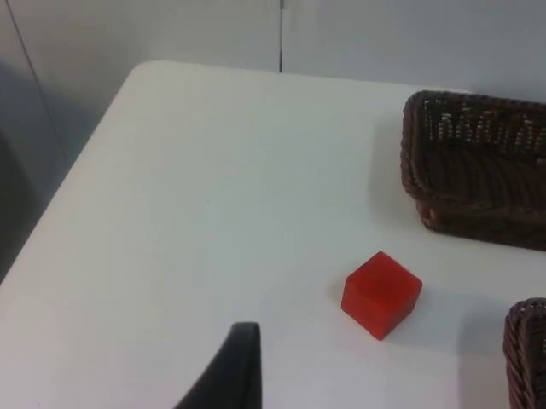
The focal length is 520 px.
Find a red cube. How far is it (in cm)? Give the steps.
Pixel: (381, 291)
Endpoints: (356, 320), (402, 267)
Apparent size = √((402 − 356)² + (320 − 267)²) = 70 px
Real size ≈ 6.4 cm
Depth = focal length × real size / apparent size = 520 × 6.4 / 70 = 47.5 cm
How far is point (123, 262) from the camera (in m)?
0.527
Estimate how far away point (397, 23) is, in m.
0.692
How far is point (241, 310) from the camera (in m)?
0.491
